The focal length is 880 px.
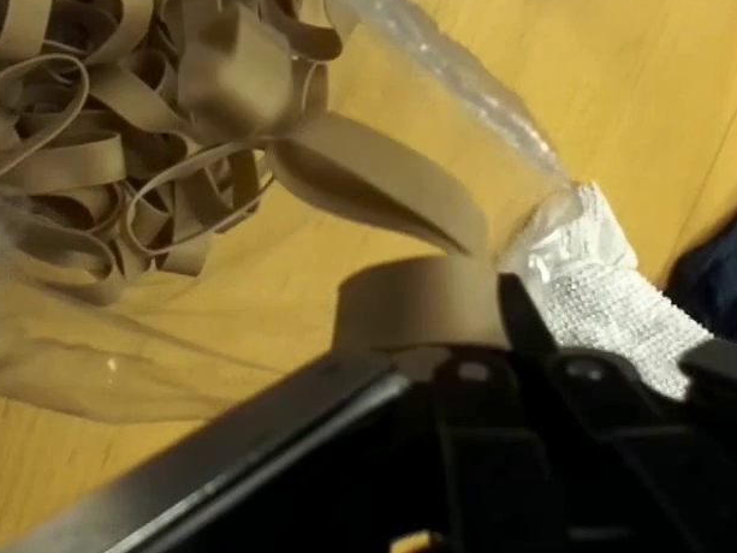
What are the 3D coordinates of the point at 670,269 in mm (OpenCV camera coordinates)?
(210, -5, 625)

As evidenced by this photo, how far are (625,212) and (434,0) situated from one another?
0.693ft

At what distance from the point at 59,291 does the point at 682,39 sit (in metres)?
0.43

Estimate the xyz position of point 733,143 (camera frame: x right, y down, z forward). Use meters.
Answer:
(0.248, -0.091, 0.610)

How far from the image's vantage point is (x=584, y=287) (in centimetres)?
52.3

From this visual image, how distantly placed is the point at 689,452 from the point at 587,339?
1.408 feet

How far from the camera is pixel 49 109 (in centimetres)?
24.2

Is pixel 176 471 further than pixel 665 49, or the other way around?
pixel 665 49

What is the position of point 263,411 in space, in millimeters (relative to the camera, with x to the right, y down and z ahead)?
(-14, 18, 116)

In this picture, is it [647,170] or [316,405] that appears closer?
[316,405]

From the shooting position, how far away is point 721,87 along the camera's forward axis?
1.909 feet

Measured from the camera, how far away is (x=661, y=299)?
0.53m

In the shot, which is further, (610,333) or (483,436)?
(610,333)

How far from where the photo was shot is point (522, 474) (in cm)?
9.7

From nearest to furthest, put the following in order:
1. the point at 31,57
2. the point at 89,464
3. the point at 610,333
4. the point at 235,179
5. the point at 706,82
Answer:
the point at 31,57 < the point at 235,179 < the point at 89,464 < the point at 610,333 < the point at 706,82

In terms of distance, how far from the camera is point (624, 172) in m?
0.57

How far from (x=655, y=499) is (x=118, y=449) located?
1.306ft

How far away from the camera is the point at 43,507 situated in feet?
1.47

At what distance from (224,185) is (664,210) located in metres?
0.41

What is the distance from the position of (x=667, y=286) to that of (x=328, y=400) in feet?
1.81

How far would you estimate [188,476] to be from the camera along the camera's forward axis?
0.10 metres

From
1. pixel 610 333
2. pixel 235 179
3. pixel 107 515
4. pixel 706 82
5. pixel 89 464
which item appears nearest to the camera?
pixel 107 515

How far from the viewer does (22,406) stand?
0.42 m
